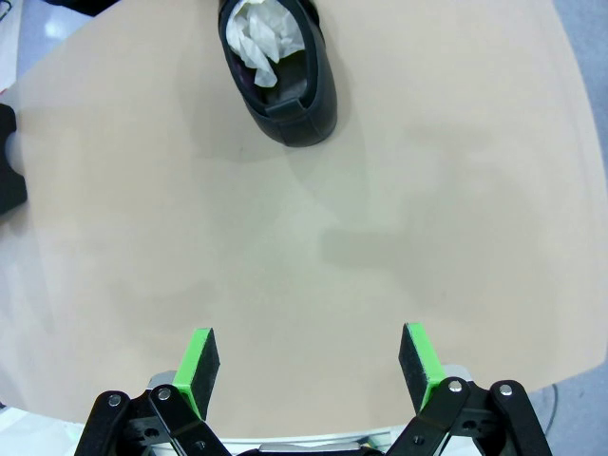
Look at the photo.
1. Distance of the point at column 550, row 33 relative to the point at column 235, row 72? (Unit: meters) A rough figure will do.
About 0.33 m, straight-line.
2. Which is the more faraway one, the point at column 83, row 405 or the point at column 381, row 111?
The more distant is the point at column 83, row 405.
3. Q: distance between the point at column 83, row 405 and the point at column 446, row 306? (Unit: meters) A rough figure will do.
Approximately 0.57 m.
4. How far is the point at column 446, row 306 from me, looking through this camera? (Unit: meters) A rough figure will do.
Its depth is about 0.32 m.
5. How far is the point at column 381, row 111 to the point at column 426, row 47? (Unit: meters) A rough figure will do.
Looks like 0.08 m.
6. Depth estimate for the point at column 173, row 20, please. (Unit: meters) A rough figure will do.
Looks like 0.32 m.
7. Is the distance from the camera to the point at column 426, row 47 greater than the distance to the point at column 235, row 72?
yes
